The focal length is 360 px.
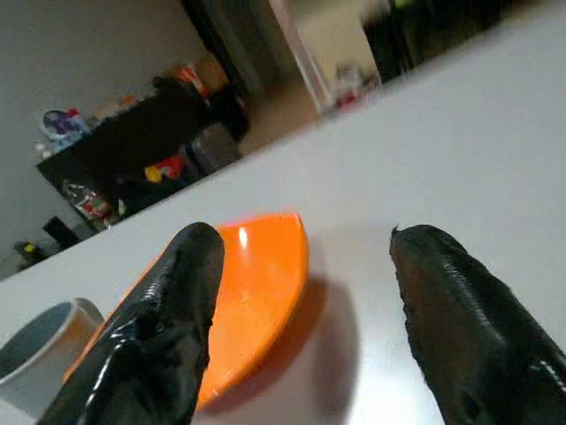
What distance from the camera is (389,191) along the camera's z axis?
0.339m

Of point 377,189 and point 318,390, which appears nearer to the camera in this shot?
point 318,390

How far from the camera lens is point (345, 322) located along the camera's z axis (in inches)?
9.25

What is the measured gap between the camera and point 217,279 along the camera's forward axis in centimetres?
9.3

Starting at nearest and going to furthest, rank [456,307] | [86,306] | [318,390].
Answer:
1. [456,307]
2. [318,390]
3. [86,306]

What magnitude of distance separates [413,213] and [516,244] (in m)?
0.085

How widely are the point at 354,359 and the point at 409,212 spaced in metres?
0.136

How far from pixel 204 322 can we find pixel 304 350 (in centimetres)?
17.5

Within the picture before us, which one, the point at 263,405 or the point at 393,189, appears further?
the point at 393,189

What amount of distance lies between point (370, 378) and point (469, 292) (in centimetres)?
15.1

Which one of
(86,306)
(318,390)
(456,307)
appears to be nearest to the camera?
(456,307)

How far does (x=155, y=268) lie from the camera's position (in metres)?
0.076

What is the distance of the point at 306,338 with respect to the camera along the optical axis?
24.1cm

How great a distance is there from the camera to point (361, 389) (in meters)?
0.194

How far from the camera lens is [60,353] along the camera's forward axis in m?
0.267

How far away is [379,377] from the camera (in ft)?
0.634

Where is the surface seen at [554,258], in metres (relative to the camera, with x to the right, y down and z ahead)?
(0.151, 0.027, 0.197)

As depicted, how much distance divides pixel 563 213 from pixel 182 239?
0.237 metres

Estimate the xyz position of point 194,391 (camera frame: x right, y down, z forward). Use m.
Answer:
(-0.017, 0.037, 0.073)

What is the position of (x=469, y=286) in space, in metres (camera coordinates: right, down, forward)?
(0.035, 0.014, 0.067)

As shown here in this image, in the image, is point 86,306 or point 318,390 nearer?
point 318,390

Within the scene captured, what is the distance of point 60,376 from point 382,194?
301 millimetres

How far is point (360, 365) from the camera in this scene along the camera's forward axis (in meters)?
0.206
